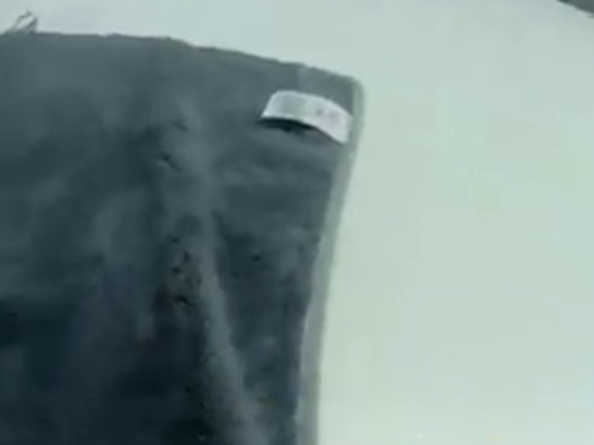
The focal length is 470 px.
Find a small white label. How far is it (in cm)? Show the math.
Position in the image: (315, 111)
Edge pixels: (269, 100), (351, 126)
Apparent size = √((351 − 269)² + (126 − 100)²) = 86 px
Physical size ≈ 5.4 cm
Depth = focal length × physical size / apparent size = 470 × 5.4 / 86 = 29.5 cm
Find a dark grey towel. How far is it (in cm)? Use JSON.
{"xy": [43, 249], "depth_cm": 18.2}
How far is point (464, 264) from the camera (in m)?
0.222
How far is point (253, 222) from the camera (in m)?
0.210
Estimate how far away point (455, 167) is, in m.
0.282
